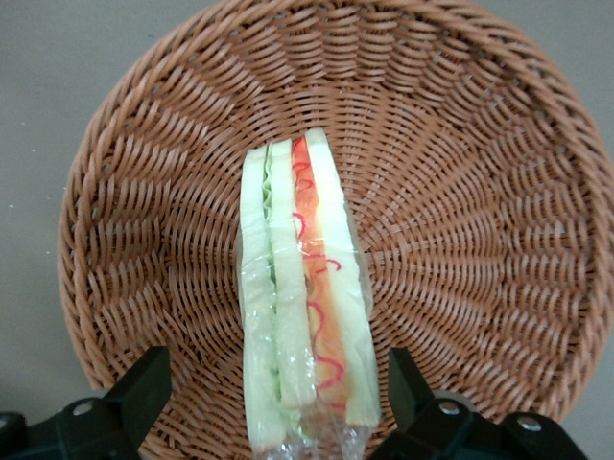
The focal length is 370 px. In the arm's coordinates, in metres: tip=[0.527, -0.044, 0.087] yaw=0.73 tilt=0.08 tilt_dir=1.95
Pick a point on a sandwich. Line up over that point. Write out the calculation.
Sandwich: pixel (302, 317)
Where the gripper would land: (282, 353)
Error right in the picture ≈ 0.009 m
Error up in the picture ≈ 0.022 m
Picture right, in the arm's axes = (cos(yaw), sin(yaw)) = (cos(0.73), sin(0.73)) = (0.745, 0.667)
Picture up, in the arm's axes = (-sin(yaw), cos(yaw)) = (-0.667, 0.745)
Move = error right × picture right + error up × picture up = 0.009 × (0.745, 0.667) + 0.022 × (-0.667, 0.745) = (-0.008, 0.022) m
Target = tip + move = (0.527, -0.044) + (-0.008, 0.022) = (0.519, -0.022) m
Length of the move = √((-0.008)² + 0.022²) = 0.023 m
Lined up already (within 0.02 m)? 0.023 ≥ 0.02, so no
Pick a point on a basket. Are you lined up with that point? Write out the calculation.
Basket: pixel (460, 220)
Where the gripper would land: (282, 353)
Error right in the picture ≈ 0.110 m
Error up in the picture ≈ 0.054 m
Picture right, in the arm's axes = (cos(yaw), sin(yaw)) = (cos(0.73), sin(0.73)) = (0.745, 0.667)
Picture up, in the arm's axes = (-sin(yaw), cos(yaw)) = (-0.667, 0.745)
Move = error right × picture right + error up × picture up = 0.110 × (0.745, 0.667) + 0.054 × (-0.667, 0.745) = (0.046, 0.114) m
Target = tip + move = (0.527, -0.044) + (0.046, 0.114) = (0.573, 0.070) m
Length of the move = √(0.046² + 0.114²) = 0.123 m
Lined up (within 0.02 m)? 0.123 ≥ 0.02, so no
